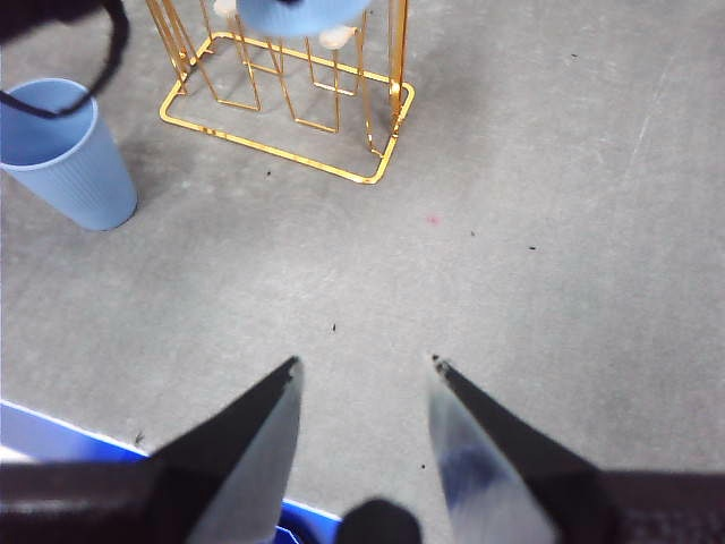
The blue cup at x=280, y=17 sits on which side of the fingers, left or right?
left
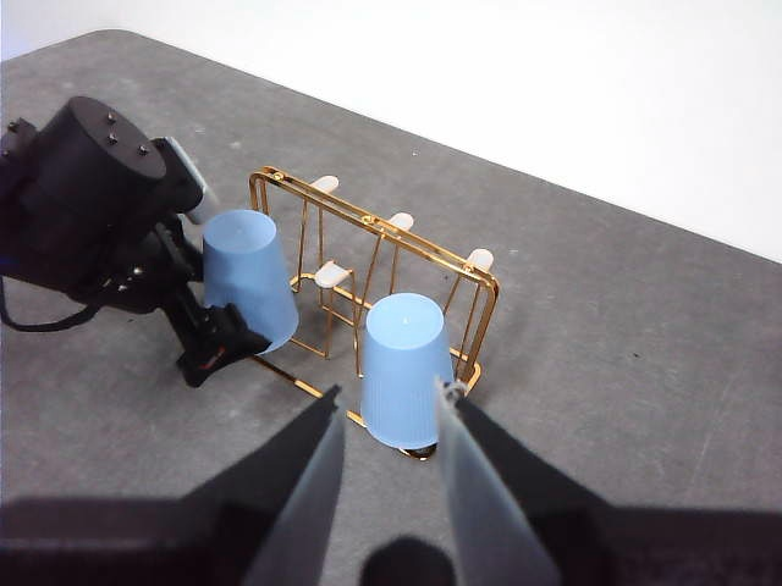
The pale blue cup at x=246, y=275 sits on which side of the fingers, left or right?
left
